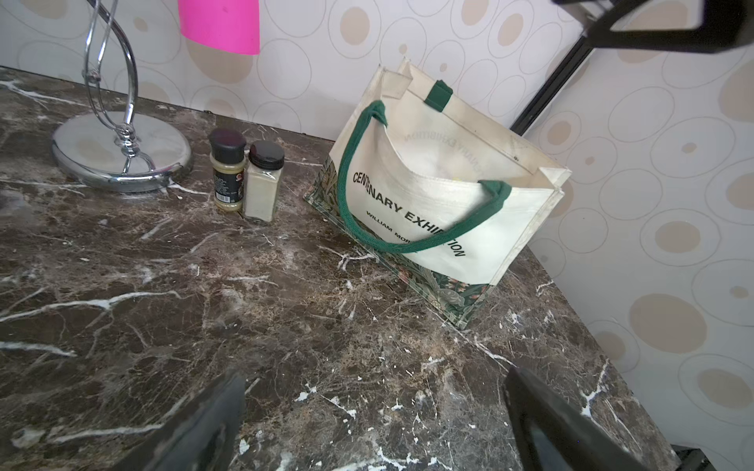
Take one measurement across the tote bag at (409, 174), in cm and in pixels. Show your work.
True size ≈ 27.6 cm
Endpoints: (344, 128), (518, 252)
Apparent size = √((518 - 344)² + (252 - 128)²) = 214 px
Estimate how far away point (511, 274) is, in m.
0.57
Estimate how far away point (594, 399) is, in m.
0.45
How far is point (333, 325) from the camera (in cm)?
34.1
